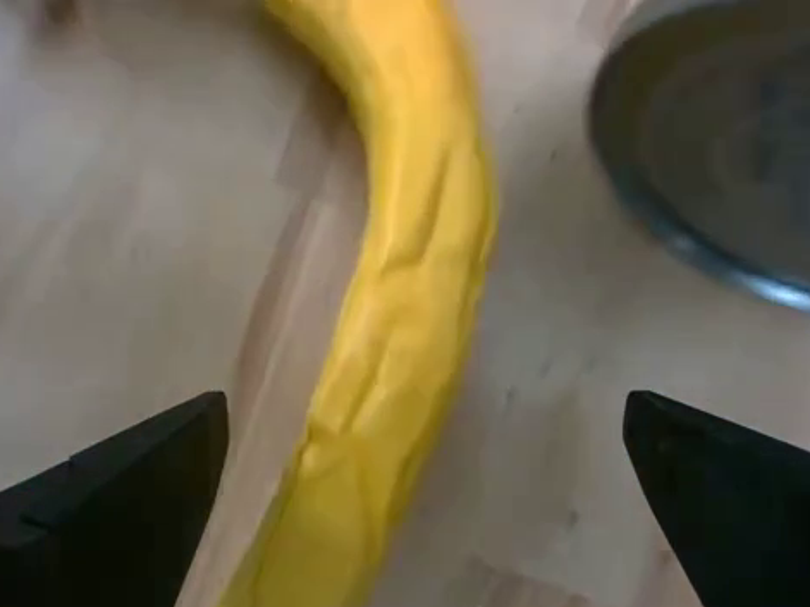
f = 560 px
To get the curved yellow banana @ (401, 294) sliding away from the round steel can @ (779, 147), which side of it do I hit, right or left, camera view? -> right
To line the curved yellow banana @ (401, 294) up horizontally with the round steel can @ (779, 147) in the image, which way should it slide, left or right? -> right
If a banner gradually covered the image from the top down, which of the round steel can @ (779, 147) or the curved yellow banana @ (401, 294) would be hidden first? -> the round steel can
